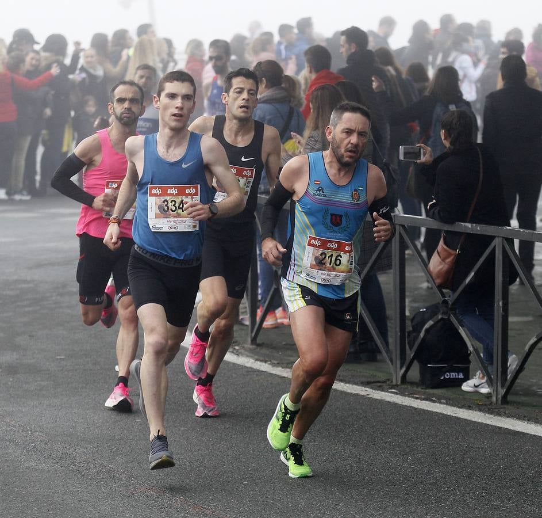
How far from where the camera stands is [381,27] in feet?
147

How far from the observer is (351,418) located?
512 inches

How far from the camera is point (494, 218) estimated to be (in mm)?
14062

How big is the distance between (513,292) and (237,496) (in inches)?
421

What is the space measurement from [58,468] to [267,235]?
160 cm

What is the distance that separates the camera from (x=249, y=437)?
40.2 ft

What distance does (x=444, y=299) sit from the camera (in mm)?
14094

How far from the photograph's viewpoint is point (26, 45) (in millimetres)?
37094

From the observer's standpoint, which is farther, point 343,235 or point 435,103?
point 435,103

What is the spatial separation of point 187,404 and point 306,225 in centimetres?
296

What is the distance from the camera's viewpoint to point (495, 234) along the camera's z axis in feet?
43.3

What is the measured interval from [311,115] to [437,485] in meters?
5.85

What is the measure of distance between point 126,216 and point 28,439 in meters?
2.23

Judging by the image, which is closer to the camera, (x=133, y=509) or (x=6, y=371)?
(x=133, y=509)

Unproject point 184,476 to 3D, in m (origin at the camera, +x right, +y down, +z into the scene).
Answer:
(-0.42, 1.06, 10.82)

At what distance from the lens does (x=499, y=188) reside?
1411 centimetres

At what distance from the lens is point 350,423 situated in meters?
12.8

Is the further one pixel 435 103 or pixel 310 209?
pixel 435 103

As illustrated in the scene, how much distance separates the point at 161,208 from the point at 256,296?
5.98m

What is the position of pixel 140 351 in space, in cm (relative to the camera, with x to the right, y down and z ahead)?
(-99, 70, 1691)

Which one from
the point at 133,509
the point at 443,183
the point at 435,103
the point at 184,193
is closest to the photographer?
the point at 133,509

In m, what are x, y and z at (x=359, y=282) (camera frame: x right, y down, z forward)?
(0.45, 0.12, 11.25)

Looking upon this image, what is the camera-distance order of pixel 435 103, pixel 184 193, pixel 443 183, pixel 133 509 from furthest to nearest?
pixel 435 103
pixel 443 183
pixel 184 193
pixel 133 509
